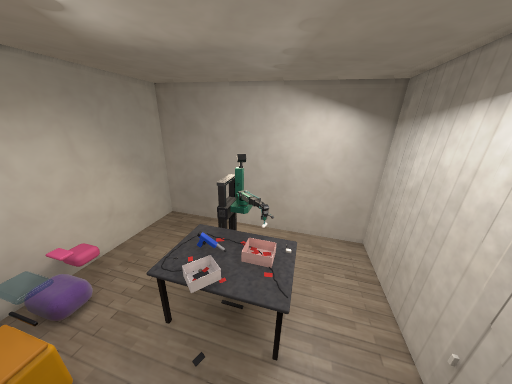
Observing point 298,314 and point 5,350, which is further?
point 298,314

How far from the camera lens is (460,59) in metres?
1.618

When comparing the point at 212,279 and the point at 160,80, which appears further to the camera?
the point at 160,80

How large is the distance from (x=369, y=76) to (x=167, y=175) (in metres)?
3.914

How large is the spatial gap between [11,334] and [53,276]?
95.6cm

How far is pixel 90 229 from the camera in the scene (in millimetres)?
2666

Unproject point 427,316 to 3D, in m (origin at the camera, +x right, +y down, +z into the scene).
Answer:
(1.485, 1.078, 1.619)

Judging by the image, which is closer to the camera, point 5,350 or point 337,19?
point 337,19

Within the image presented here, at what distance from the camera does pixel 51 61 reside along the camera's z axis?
81.20 inches

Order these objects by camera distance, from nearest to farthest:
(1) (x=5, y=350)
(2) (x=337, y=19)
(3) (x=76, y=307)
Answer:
(2) (x=337, y=19)
(1) (x=5, y=350)
(3) (x=76, y=307)

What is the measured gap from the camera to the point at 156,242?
3.225 metres

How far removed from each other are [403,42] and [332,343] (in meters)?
2.668

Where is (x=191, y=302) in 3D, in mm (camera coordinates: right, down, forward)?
(-757, 1297, 2195)

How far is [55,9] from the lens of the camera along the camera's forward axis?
111.8cm

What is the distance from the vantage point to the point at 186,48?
1673mm

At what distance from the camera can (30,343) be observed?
1301mm

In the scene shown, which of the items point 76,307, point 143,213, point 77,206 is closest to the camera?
point 76,307

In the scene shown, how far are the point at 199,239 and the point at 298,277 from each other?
4.812 ft

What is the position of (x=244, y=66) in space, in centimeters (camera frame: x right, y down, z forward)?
(-13.4, -145.9, 217.3)

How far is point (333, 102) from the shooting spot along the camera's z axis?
9.088 ft

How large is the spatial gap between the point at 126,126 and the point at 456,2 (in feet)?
12.158

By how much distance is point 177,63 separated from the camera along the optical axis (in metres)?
2.144

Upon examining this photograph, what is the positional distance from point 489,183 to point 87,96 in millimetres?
4089
